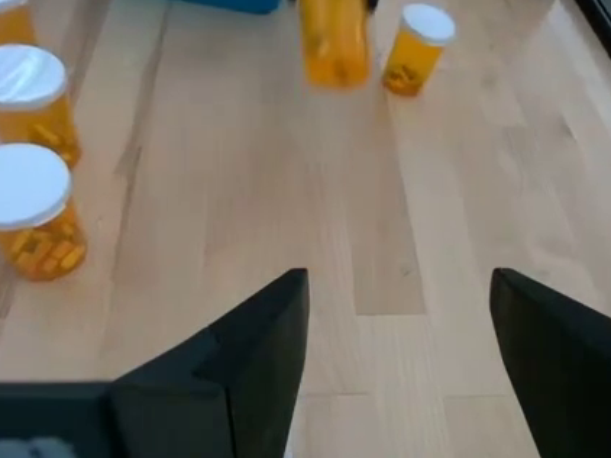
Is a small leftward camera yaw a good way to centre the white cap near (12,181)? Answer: yes
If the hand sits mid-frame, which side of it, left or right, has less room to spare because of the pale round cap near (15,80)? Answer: left
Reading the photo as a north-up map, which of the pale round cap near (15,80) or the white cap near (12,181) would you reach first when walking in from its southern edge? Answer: the white cap
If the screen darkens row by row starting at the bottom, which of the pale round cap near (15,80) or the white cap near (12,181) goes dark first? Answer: the white cap
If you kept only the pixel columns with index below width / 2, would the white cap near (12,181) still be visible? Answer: yes
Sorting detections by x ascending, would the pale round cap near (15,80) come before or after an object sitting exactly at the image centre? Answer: before
